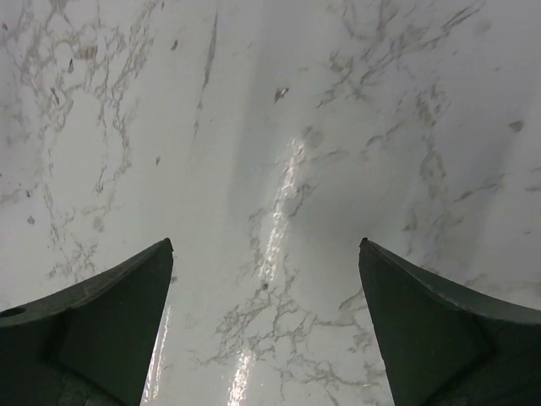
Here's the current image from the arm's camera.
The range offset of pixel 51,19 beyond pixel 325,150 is 7.7 centimeters.
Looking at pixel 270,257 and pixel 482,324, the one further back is pixel 270,257.
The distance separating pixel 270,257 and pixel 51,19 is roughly 25.9 centimeters.
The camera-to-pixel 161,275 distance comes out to 13.6 centimeters.
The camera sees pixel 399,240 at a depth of 17.7 centimeters.
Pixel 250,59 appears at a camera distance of 19.8 centimeters.
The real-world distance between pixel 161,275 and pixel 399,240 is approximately 12.2 centimeters.
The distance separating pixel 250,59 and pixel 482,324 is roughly 18.2 centimeters.
